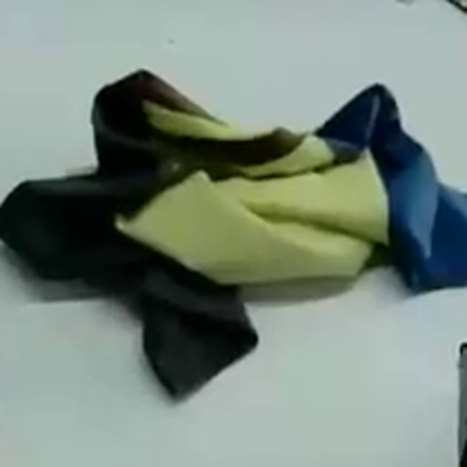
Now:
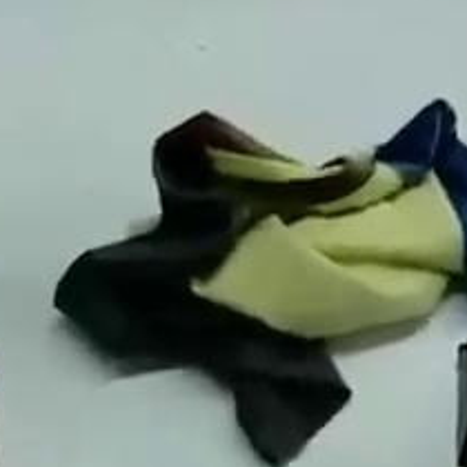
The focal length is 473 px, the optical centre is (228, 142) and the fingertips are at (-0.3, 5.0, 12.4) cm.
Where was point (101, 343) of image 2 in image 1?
[32, 269]
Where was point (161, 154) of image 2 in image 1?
[100, 104]
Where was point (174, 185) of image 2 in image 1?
[108, 130]
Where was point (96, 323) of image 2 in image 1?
[28, 249]
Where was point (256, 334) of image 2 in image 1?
[173, 272]
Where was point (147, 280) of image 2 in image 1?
[76, 214]
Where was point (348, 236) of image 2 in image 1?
[273, 197]
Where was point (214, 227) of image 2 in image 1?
[141, 170]
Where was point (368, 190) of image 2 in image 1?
[296, 158]
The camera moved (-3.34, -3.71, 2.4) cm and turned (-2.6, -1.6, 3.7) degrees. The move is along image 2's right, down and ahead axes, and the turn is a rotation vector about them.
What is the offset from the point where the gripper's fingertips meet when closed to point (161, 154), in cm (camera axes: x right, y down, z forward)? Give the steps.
Same point in image 1: (100, 104)
Lens distortion: small
Corrected for the turn = (100, 104) rotated by (2.6, 1.6, -3.7) degrees = (111, 91)
Shift in y = 91 − 154 = -63 px
Pixels from centre = 91 − 142 = -51 px
Depth = (focal length × move down − pixels from centre × move ahead) ÷ shift = (473 × (-3.71) − (-51) × 2.4) ÷ (-63) = (-1754.83 − (-122.4)) ÷ (-63) = -1632.43 ÷ (-63) = 25.9 cm
Right of the camera = (x − centre x) × depth ÷ focal length = (161 − 228) × 25.9 ÷ 473 = -3.7 cm
Down from the camera = (y − centre y) × depth ÷ focal length = (154 − 142) × 25.9 ÷ 473 = 0.7 cm
Offset = (right, down, depth) − fingertips = (-3.7, 0.7, 25.9) − (-0.3, 5.0, 12.4) = (-3.4, -4.3, 13.5) cm
Between the fingers? no
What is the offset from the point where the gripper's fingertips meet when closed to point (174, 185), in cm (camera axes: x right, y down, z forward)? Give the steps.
Same point in image 1: (108, 130)
Lens distortion: small
Corrected for the turn = (108, 130) rotated by (2.6, 1.6, -3.7) degrees = (121, 116)
Shift in y = 116 − 185 = -69 px
Pixels from centre = 116 − 142 = -26 px
Depth = (focal length × move down − pixels from centre × move ahead) ÷ shift = (473 × (-3.71) − (-26) × 2.4) ÷ (-69) = (-1754.83 − (-62.4)) ÷ (-69) = -1692.43 ÷ (-69) = 24.5 cm
Right of the camera = (x − centre x) × depth ÷ focal length = (174 − 228) × 24.5 ÷ 473 = -2.8 cm
Down from the camera = (y − centre y) × depth ÷ focal length = (185 − 142) × 24.5 ÷ 473 = 2.2 cm
Offset = (right, down, depth) − fingertips = (-2.8, 2.2, 24.5) − (-0.3, 5.0, 12.4) = (-2.5, -2.8, 12.1) cm
Between the fingers? no
